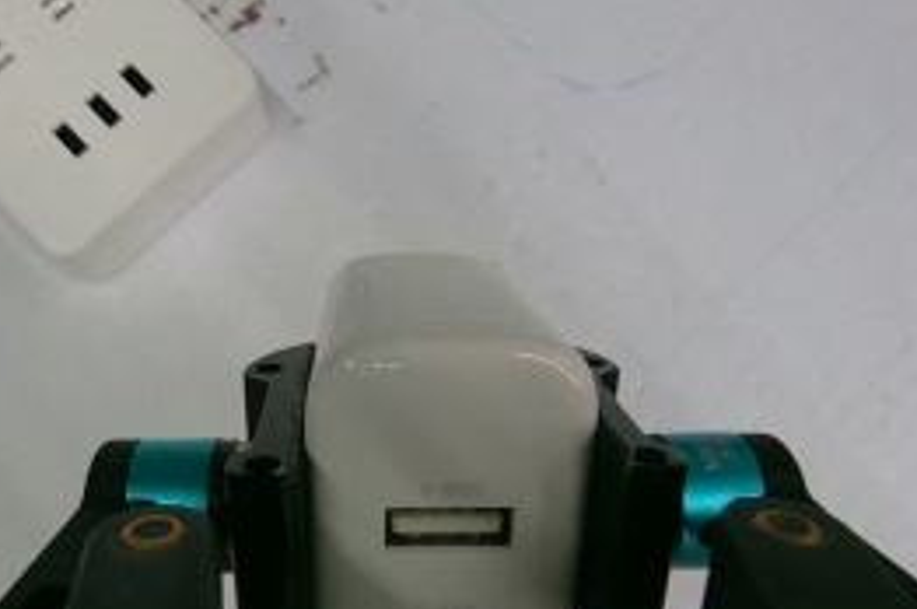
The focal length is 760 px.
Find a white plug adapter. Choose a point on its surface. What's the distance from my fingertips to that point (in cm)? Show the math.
Where the fingertips would meet: at (409, 453), depth: about 11.2 cm
White plug adapter: at (449, 421), depth: about 8.6 cm
Forward = object depth - fingertip depth = 8.6 - 11.2 = -2.6 cm
Right of the fingertips: about 0.3 cm
Down from the fingertips: about -0.5 cm
Distance = sqrt(forward^2 + right^2 + down^2) = sqrt((-2.6)^2 + 0.3^2 + (-0.5)^2) = 2.7 cm
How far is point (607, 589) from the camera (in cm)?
8.7
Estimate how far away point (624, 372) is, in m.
0.25
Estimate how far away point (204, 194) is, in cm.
26.1
